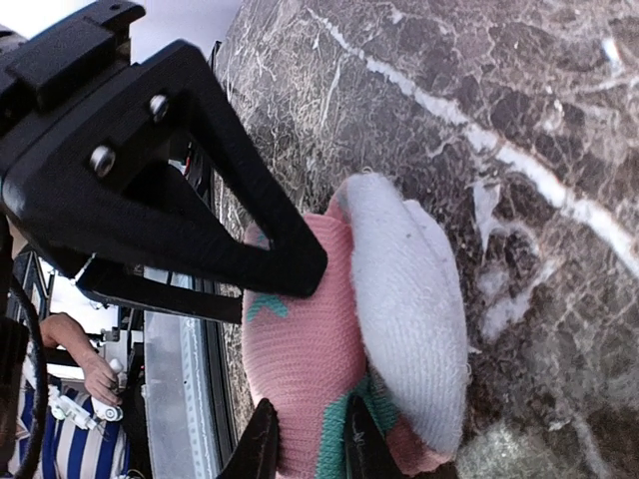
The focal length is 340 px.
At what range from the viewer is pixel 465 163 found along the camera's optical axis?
91mm

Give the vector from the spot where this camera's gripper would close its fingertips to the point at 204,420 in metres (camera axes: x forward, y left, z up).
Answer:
(0.156, 0.089, -0.098)

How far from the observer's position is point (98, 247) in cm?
6.5

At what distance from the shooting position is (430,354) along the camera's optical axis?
2.56 inches

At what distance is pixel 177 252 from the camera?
74mm

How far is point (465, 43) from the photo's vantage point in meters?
0.093

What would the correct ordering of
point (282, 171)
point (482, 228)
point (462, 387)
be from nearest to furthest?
point (462, 387) → point (482, 228) → point (282, 171)

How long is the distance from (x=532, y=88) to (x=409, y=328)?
72mm

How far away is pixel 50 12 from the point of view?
0.350 metres

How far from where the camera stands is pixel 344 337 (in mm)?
86

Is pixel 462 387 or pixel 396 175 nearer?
pixel 462 387

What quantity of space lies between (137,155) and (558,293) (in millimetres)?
108

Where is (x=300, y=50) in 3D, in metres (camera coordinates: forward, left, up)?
(0.199, 0.006, 0.123)

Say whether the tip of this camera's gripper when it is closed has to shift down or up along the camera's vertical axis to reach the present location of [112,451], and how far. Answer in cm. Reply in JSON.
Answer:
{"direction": "down", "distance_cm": 51.9}

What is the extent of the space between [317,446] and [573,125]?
0.100 m

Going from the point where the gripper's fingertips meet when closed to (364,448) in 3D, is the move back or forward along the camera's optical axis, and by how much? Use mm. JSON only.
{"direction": "back", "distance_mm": 27}

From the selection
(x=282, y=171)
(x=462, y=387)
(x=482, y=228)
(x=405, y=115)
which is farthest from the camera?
(x=282, y=171)

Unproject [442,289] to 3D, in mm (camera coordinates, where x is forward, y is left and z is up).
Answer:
(70, -29, -11)

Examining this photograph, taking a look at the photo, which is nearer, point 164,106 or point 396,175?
point 164,106

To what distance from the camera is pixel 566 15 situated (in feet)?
0.202

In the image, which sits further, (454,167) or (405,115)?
(405,115)

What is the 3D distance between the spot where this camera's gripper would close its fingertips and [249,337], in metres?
0.030

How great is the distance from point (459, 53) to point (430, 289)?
0.264ft

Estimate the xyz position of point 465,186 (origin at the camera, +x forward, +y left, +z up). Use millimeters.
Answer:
(91, -45, 16)

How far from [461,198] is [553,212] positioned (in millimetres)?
29

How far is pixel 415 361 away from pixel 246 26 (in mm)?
396

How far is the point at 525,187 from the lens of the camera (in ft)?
0.245
